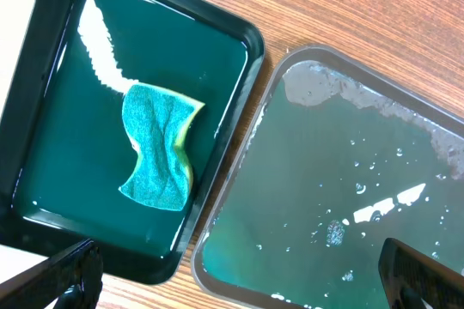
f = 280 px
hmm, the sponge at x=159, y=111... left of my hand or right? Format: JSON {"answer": "left"}
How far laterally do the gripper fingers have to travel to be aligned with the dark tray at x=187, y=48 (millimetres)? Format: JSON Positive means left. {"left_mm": 52}
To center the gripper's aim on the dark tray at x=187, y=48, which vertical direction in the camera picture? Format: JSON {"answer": "up"}
